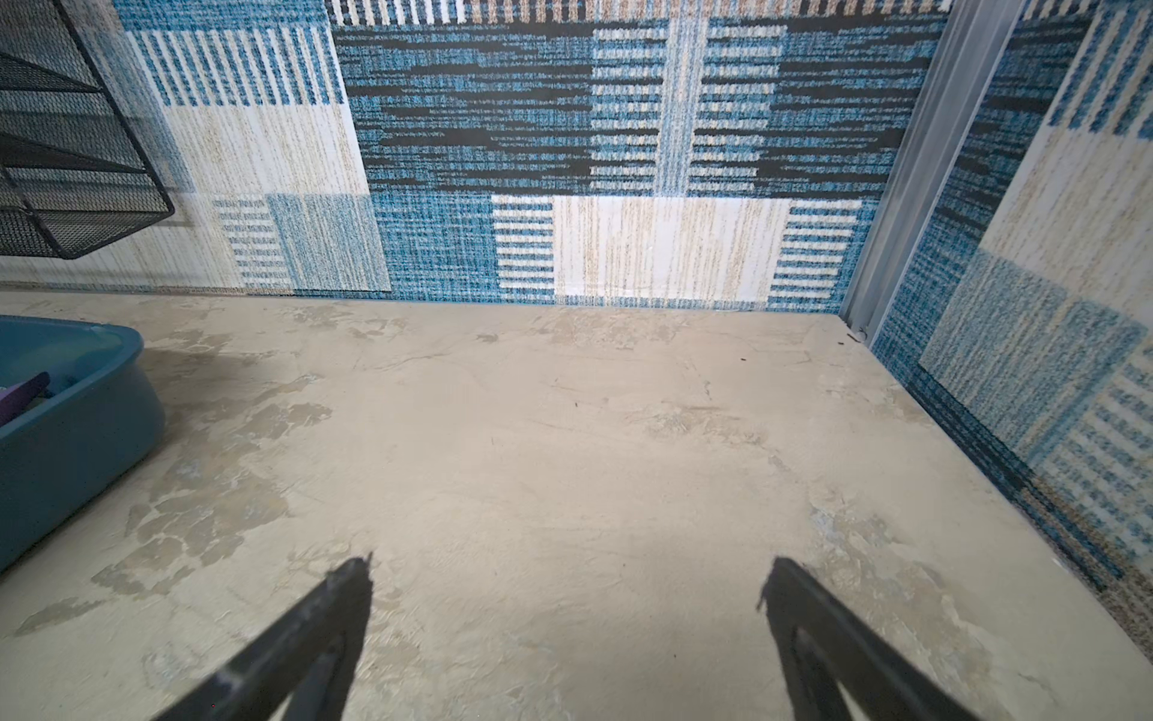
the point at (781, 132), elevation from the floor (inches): 6
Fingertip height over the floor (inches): 5
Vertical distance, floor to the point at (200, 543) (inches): 0
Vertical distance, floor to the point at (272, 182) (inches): 4
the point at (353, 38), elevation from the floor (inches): 9
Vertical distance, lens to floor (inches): 8
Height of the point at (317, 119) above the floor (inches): 7
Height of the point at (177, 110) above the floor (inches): 7
